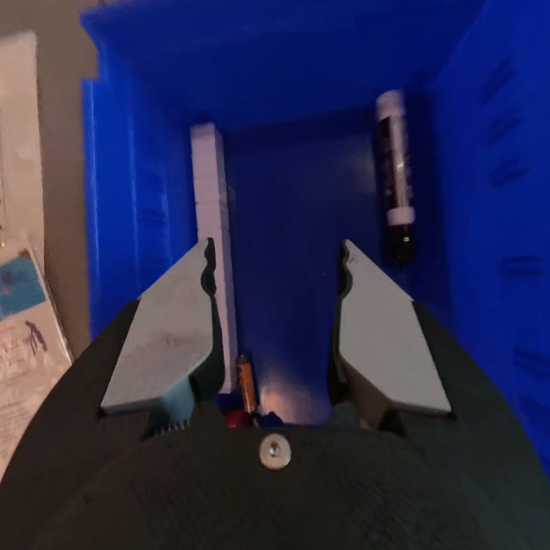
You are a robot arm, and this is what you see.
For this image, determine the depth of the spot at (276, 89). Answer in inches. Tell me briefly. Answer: The depth of the spot at (276, 89) is 7.1 inches.
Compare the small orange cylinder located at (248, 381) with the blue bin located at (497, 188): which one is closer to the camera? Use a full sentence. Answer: Of the small orange cylinder located at (248, 381) and the blue bin located at (497, 188), the lower depth value goes to the blue bin.
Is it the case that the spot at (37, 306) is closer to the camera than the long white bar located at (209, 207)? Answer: No.
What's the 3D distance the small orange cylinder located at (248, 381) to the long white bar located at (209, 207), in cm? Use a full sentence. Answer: Going straight from the small orange cylinder located at (248, 381) to the long white bar located at (209, 207) covers 13.6 centimetres.
